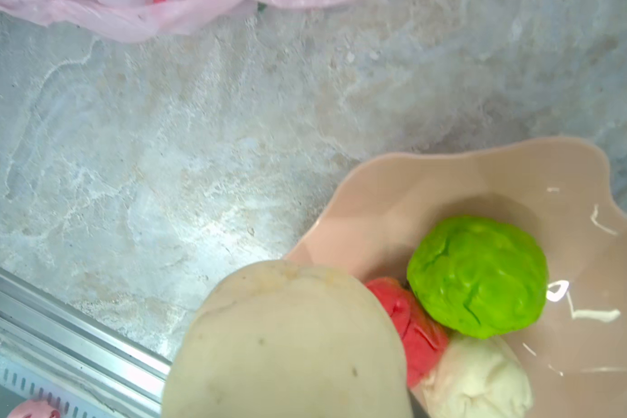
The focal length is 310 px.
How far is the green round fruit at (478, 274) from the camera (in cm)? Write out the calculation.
Real span ≈ 6.3 cm
Endpoints: (463, 333), (494, 220)
Apparent span = sqrt((494 - 463)^2 + (333 - 220)^2) = 117 px
Depth = focal length * real span / apparent span = 310 * 6.3 / 117 = 16.7 cm
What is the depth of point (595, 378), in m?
0.199
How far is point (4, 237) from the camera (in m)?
0.294
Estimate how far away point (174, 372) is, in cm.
6.9
